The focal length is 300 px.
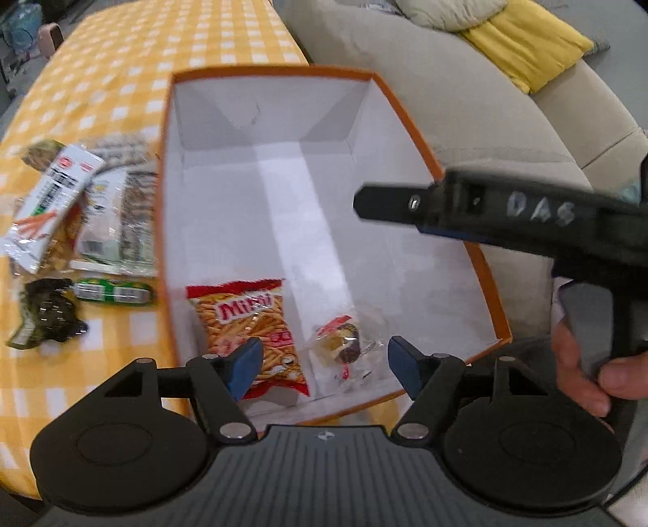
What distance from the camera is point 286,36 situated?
46.7cm

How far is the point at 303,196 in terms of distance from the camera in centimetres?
31.4

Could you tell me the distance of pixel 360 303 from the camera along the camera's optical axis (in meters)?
0.283

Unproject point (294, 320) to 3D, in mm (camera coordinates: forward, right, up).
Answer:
(262, -27, -41)

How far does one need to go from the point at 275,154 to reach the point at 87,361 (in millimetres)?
292

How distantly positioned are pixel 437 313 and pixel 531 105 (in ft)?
2.784

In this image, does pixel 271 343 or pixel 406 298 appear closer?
pixel 271 343

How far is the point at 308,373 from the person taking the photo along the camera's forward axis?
24.5cm

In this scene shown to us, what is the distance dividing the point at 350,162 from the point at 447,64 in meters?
0.531

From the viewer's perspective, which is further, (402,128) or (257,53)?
(257,53)

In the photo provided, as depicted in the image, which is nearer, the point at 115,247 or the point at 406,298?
the point at 115,247

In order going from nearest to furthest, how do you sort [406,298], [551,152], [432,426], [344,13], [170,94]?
[432,426]
[170,94]
[406,298]
[551,152]
[344,13]

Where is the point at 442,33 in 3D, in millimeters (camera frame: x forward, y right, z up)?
(691, 377, 764)

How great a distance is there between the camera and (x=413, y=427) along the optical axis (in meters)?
0.062

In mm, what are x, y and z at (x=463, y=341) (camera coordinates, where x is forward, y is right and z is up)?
(214, 107, -54)

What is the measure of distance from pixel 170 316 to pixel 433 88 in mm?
635

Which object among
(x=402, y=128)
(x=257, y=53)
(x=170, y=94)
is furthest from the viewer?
(x=257, y=53)

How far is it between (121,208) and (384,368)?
10.84 inches

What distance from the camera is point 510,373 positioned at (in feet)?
0.254

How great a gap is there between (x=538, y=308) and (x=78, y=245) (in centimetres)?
55.8

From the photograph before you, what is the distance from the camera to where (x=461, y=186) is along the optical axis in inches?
3.33

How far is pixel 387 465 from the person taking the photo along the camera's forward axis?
0.051 metres

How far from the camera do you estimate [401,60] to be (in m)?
0.551
